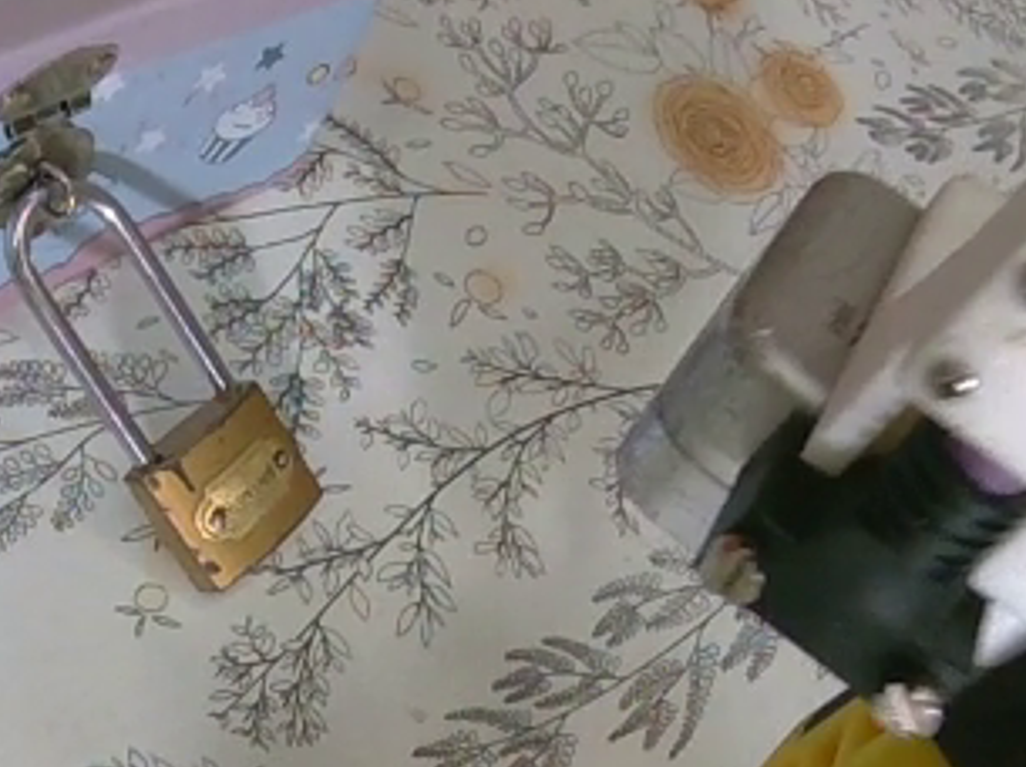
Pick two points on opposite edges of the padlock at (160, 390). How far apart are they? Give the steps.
True span: about 7.2 cm
Edges: (28, 192), (269, 553)
Span in pixels = sqrt((269 - 28)^2 + (553 - 192)^2) = 434 px
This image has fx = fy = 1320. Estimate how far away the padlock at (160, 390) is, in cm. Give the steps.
Distance from the camera = focal length * true span / span in pixels = 1320 * 7.2 / 434 = 21.9 cm
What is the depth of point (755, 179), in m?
0.34
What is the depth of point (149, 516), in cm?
23.1
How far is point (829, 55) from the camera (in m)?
0.38
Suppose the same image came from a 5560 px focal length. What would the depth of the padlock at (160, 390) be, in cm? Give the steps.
Distance from the camera = focal length * true span / span in pixels = 5560 * 7.2 / 434 = 92.2 cm
